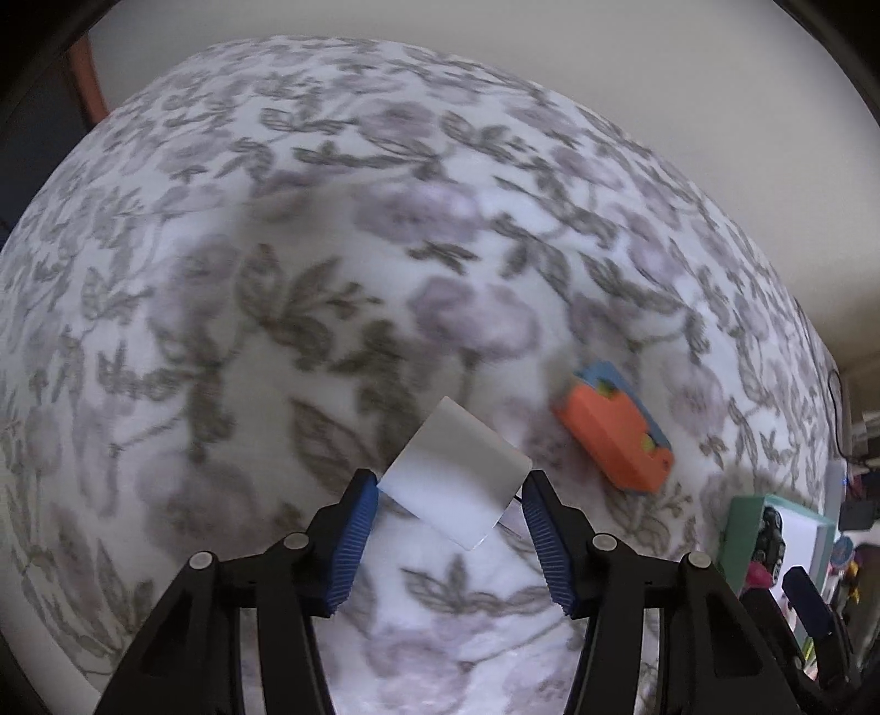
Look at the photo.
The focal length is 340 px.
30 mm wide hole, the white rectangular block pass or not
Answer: no
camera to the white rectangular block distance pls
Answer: Depth: 113 mm.
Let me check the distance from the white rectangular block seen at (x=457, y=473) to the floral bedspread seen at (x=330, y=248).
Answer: Just about 128 mm.
